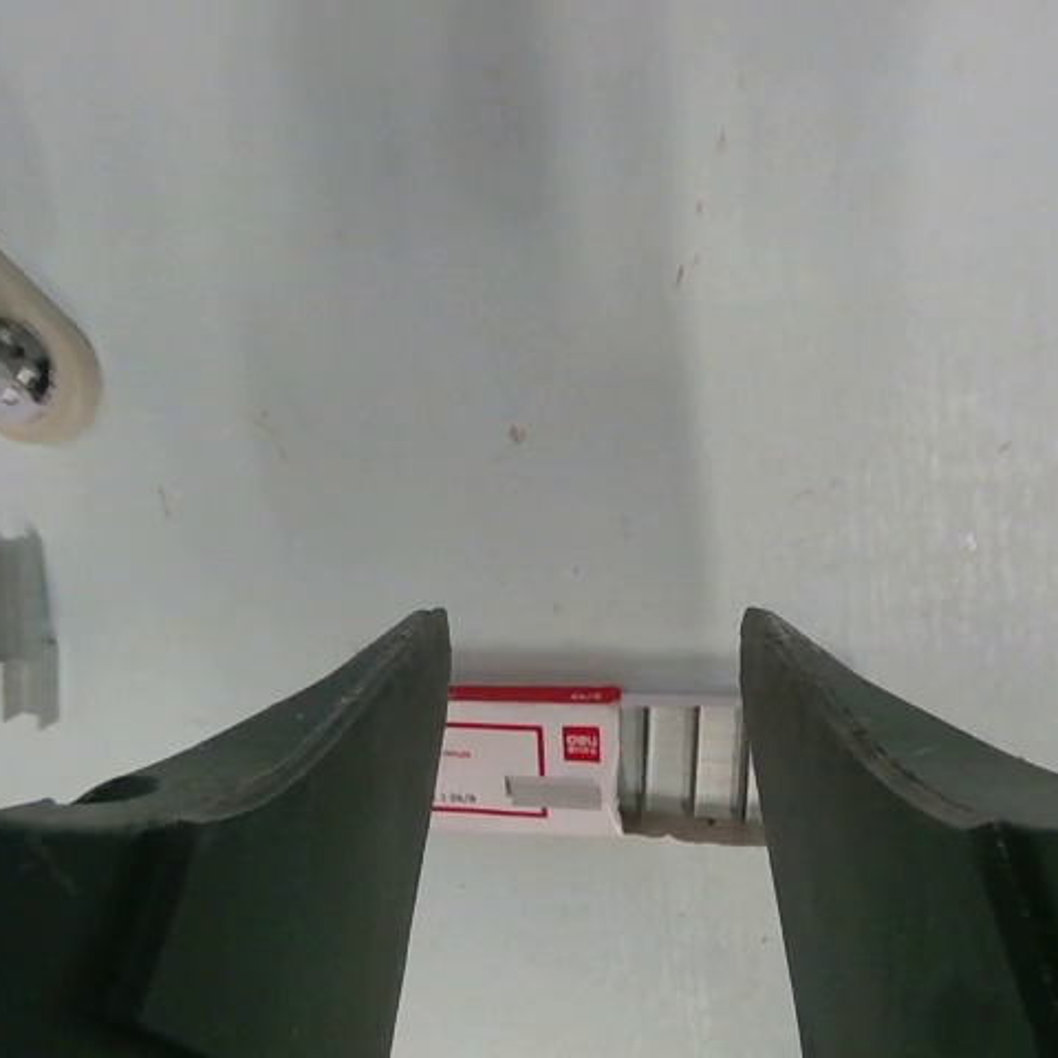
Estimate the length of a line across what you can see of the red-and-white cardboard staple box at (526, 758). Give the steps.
True span ≈ 4.0 cm
Endpoints: (526, 686), (526, 832)
Apparent span = 832 − 686 = 146 px
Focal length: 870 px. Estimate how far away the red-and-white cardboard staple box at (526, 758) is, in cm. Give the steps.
Distance = focal length × true span ÷ apparent span = 870 × 4.0 ÷ 146 = 23.8 cm
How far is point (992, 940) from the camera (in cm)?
5.7
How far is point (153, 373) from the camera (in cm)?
23.0
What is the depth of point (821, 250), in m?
0.197
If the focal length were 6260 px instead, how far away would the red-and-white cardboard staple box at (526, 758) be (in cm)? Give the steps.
Distance = focal length × true span ÷ apparent span = 6260 × 4.0 ÷ 146 = 171.5 cm
